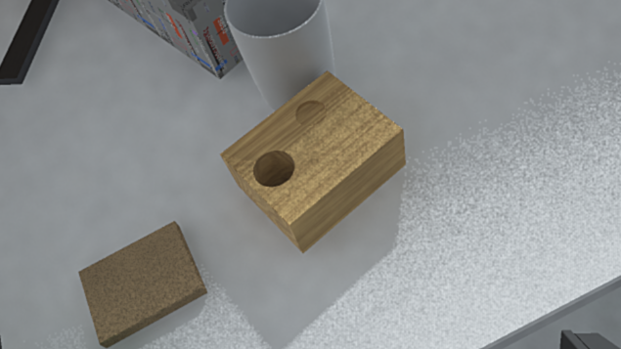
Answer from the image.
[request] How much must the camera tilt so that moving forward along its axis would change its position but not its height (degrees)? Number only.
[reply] 57
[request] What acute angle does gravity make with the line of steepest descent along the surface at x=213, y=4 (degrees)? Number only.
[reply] 0
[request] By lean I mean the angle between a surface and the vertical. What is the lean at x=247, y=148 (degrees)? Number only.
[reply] 90
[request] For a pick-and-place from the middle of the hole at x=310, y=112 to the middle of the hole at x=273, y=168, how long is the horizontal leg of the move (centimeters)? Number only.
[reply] 5.3
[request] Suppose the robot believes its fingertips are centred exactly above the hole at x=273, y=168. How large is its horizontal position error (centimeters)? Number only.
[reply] 20.0
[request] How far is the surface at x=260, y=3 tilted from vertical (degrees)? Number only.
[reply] 1
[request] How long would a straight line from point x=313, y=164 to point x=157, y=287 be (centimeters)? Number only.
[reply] 14.3
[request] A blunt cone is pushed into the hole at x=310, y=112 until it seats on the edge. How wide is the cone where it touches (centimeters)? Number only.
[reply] 2.4
